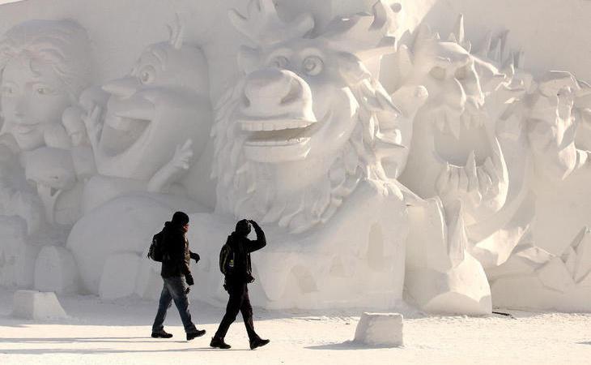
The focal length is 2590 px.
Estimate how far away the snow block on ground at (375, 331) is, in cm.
1643.7
